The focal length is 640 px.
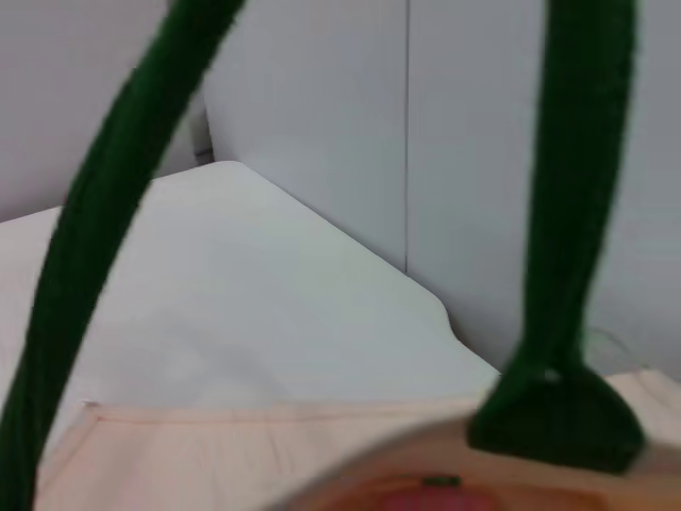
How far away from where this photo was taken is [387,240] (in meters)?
0.550

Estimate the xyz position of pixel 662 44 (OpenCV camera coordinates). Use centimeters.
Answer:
(14.4, -9.7, 29.7)

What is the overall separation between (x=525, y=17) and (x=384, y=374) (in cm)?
23.2

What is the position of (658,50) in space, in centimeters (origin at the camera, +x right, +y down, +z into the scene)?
(14.3, -9.5, 30.0)

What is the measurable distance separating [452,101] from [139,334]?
27.9 centimetres

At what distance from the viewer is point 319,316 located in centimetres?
48.8

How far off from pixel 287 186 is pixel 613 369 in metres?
0.397

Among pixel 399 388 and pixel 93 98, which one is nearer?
pixel 399 388

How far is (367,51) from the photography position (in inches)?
19.25

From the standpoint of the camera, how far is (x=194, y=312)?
49.9cm

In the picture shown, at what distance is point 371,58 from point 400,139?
65 mm

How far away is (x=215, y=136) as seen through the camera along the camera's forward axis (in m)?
0.816

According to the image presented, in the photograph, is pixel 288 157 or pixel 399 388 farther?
pixel 288 157

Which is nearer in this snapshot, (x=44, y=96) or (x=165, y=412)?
(x=165, y=412)

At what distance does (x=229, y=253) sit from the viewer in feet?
1.892

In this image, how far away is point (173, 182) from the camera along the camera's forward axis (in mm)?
718

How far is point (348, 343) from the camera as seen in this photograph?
457 millimetres

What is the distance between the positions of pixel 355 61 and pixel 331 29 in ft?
0.126

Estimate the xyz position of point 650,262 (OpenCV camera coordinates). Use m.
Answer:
(0.158, 0.003, 0.339)

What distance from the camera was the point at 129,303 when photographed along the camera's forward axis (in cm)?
51.2

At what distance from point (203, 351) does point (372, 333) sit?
121 mm
